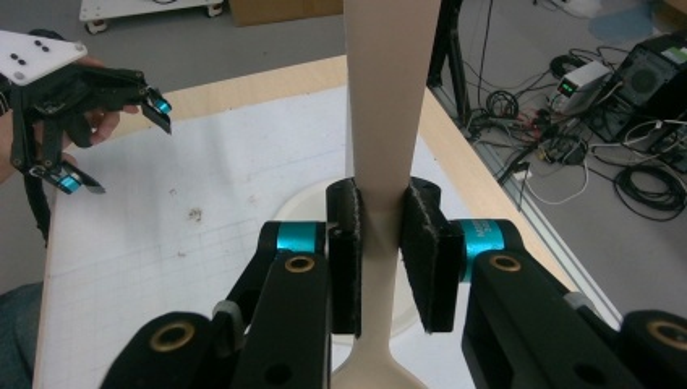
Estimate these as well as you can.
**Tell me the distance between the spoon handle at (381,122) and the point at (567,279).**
46.3 centimeters

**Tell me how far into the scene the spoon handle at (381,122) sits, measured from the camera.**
7.9 centimeters

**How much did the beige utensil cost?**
The photo can't show what it cost, so I can't tell.

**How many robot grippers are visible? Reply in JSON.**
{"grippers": 2}

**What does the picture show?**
A black gripper with two padded fingers holds a long beige utensil over a paper-covered table, with another gripper at the left and cables on the floor at the right.

